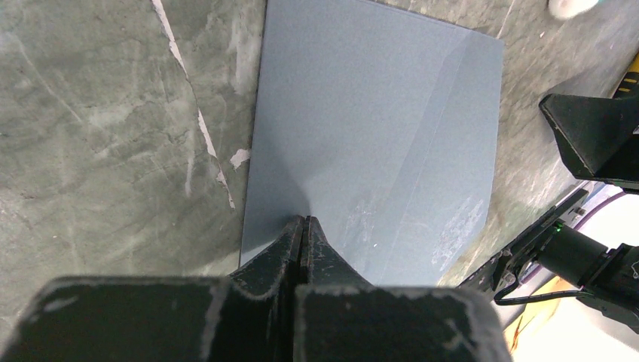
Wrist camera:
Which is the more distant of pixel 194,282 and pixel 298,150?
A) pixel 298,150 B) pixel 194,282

A

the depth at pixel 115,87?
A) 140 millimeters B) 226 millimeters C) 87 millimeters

C

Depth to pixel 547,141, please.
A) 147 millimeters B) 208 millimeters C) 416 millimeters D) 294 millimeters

D

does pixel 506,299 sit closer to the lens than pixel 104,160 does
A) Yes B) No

B

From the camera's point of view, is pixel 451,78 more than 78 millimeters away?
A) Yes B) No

A

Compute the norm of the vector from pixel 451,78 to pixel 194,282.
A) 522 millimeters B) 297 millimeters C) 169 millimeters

C

